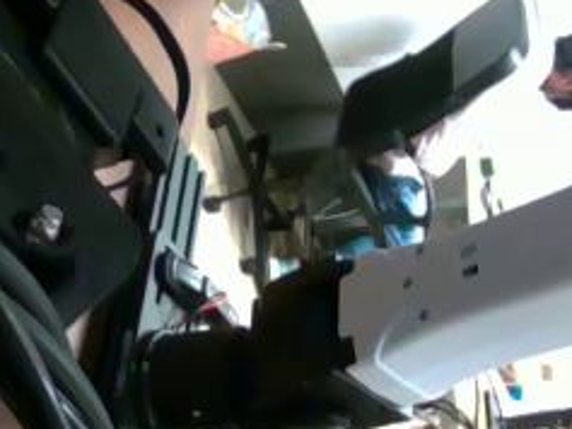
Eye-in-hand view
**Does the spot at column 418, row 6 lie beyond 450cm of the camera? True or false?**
False

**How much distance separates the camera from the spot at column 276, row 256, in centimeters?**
Its depth is about 261.0cm.

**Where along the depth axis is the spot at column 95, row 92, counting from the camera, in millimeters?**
I'd estimate 142mm.

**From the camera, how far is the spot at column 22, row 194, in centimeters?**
That's 13.1cm.

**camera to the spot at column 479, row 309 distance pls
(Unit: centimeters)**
The camera is 34.6cm from the spot at column 479, row 309.

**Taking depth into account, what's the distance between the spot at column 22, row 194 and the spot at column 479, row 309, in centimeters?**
I'd say 25.1cm.

